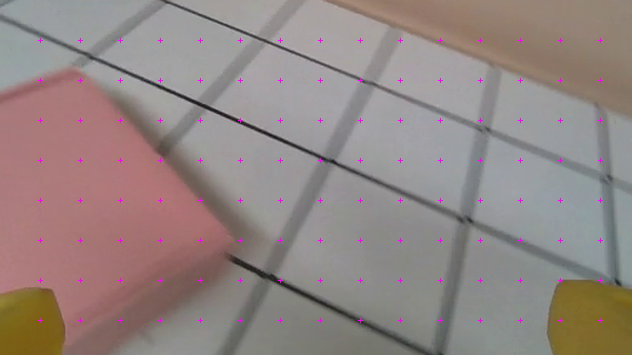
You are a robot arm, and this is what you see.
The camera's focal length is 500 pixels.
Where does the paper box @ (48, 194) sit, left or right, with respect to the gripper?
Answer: Left
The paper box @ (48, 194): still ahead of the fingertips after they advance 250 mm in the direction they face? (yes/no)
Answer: No
